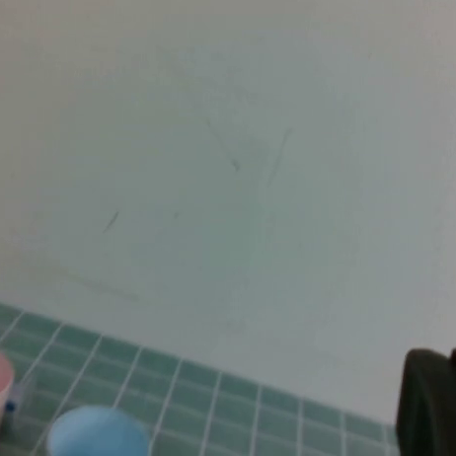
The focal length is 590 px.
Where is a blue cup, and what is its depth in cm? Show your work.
Position in the image: (97, 433)
Opposite edges: (48, 430), (146, 430)
Span in the image = 146 − 48 = 98 px
Physical span ≈ 7.7 cm
Distance = focal length × physical span ÷ span in the image = 590 × 7.7 ÷ 98 = 46.4 cm
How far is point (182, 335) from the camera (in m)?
0.71
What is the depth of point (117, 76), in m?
0.60
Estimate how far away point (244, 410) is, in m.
0.67
